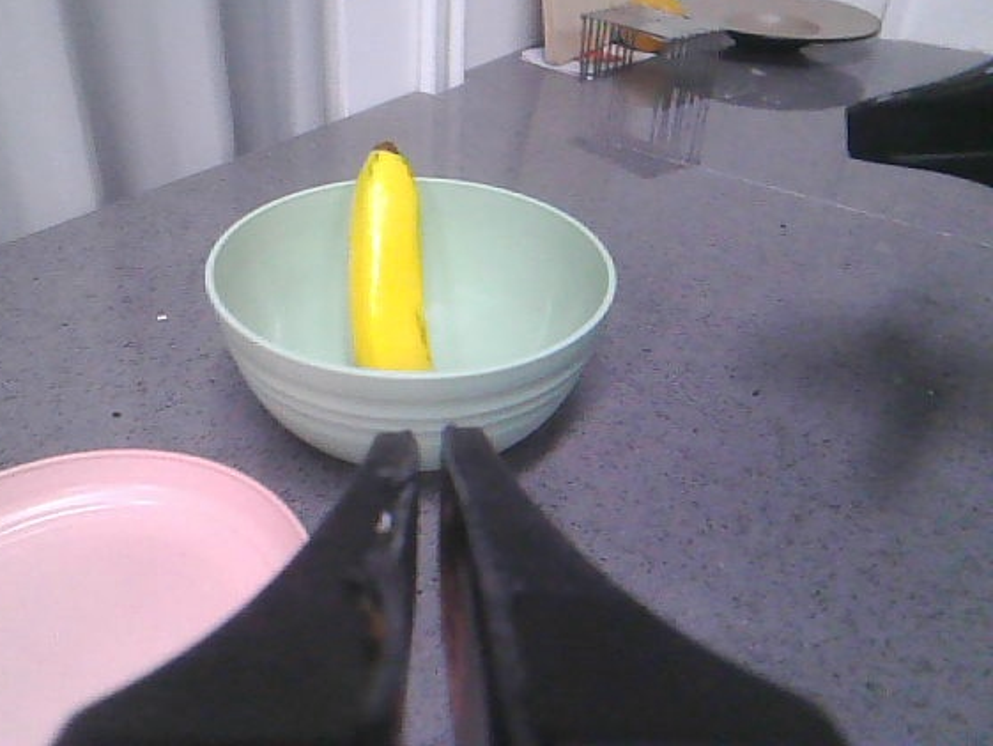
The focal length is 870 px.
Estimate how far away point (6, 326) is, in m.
0.530
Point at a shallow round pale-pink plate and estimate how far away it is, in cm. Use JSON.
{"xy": [43, 585], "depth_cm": 36.3}
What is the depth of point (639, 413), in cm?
48.4
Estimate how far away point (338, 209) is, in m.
0.498
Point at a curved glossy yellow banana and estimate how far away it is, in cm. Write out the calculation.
Pixel: (384, 254)
Opposite edges: (348, 260), (421, 254)
Size in pixels = √((421 - 348)² + (260 - 254)²) = 73 px
Physical size ≈ 3.9 cm
Distance = focal length × physical size / size in pixels = 870 × 3.9 / 73 = 46.5 cm
